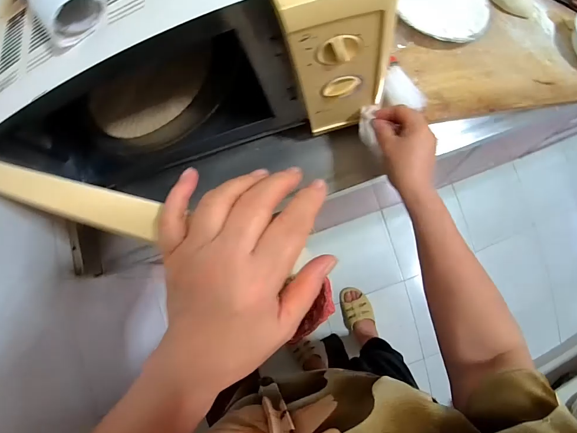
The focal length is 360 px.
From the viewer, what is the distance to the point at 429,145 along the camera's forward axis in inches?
16.51

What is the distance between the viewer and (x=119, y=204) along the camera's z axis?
0.774ft

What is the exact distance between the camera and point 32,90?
273 millimetres

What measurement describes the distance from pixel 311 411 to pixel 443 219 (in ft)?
0.767

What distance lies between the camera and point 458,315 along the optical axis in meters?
0.319

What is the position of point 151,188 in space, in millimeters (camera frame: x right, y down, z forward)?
(-226, -48, 572)

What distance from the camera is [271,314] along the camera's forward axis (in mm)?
206

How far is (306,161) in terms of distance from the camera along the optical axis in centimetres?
53.4

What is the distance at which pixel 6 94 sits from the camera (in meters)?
0.282

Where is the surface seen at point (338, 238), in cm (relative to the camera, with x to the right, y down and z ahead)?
(24.8, 10.8, 176.8)

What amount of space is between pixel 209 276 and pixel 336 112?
0.326 metres

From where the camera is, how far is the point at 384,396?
258 millimetres

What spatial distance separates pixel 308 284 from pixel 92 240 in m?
0.485

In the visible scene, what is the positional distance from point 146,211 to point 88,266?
40.4 cm

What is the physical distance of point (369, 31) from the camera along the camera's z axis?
299 millimetres

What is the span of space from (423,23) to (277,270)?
53.4 centimetres

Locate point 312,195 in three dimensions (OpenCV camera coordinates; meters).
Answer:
(0.014, -0.012, 0.218)
